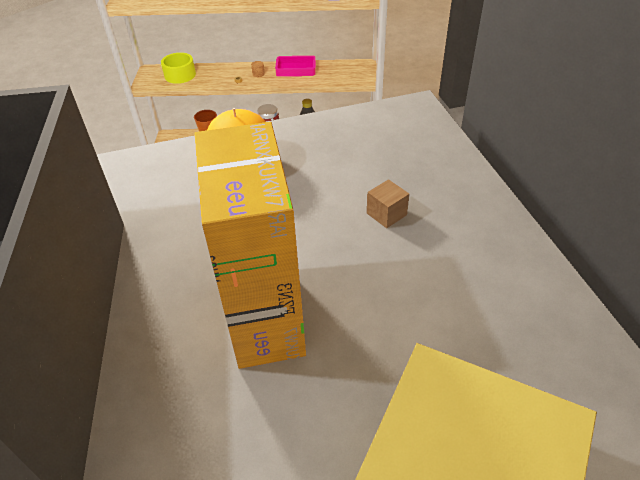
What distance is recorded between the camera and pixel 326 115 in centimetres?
74.3

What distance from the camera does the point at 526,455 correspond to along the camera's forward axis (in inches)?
13.34

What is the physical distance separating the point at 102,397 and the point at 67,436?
0.067 m

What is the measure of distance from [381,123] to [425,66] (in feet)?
6.634

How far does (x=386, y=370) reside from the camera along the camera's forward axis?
1.575 ft

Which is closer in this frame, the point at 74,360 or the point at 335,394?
the point at 74,360

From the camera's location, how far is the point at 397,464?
0.337 metres

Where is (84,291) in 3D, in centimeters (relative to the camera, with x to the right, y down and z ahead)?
(-19.5, 4.3, 47.0)

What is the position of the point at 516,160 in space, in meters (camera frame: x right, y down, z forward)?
(0.253, -0.102, 0.731)

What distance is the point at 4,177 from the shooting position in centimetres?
53.9

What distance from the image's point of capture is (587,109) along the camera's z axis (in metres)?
0.580

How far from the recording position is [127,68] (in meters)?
2.667

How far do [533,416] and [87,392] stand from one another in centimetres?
33.3

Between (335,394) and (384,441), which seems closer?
(384,441)

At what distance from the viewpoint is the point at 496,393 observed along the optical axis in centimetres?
36.7

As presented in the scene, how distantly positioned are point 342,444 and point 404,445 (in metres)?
0.103

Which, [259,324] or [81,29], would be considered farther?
[81,29]
